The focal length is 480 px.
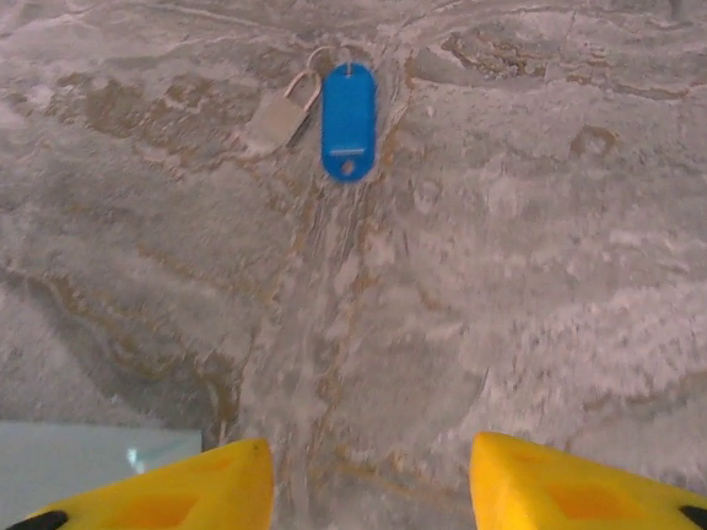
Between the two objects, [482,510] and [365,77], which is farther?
[365,77]

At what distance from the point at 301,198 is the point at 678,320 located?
0.484 feet

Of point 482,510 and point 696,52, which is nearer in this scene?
point 482,510

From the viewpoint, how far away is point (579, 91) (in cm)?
17.4

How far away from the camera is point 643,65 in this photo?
0.168 metres

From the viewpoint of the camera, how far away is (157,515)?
0.073 m

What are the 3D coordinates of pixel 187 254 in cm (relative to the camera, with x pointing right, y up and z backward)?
(-7.5, 0.5, -21.9)

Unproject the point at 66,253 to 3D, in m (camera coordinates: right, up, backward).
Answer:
(-0.143, 0.006, -0.241)

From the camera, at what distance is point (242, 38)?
0.220 metres

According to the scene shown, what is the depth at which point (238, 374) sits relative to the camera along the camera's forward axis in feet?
0.676

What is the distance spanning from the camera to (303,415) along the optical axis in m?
0.195

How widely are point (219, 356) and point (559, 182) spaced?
155mm

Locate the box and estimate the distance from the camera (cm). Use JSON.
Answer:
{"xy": [70, 468], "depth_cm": 23.0}

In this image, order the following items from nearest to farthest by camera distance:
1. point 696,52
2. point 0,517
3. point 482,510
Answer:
1. point 482,510
2. point 696,52
3. point 0,517

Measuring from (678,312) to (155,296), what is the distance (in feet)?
0.694

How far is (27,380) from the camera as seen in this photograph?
0.242 meters

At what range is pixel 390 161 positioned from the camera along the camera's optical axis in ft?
0.635

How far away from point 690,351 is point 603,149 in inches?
2.98
